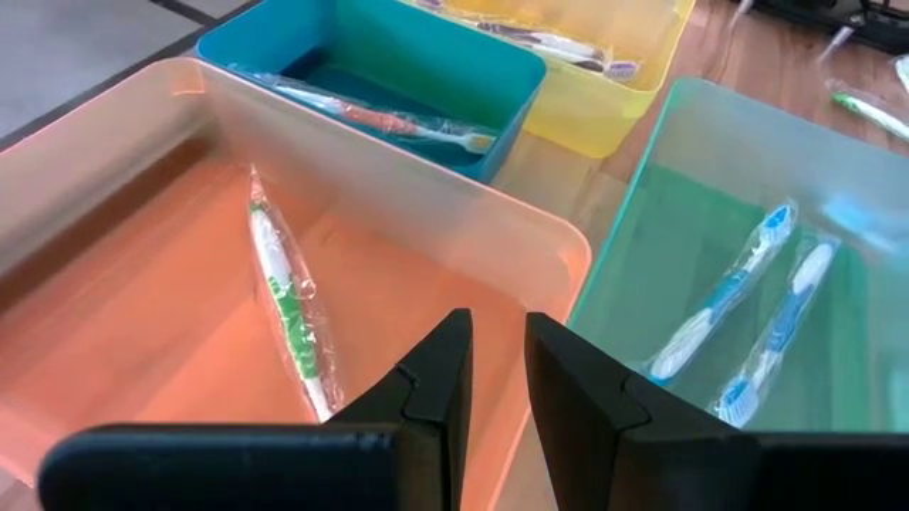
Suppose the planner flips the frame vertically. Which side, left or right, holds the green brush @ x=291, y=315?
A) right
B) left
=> B) left
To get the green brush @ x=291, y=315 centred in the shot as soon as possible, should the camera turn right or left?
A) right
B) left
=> B) left
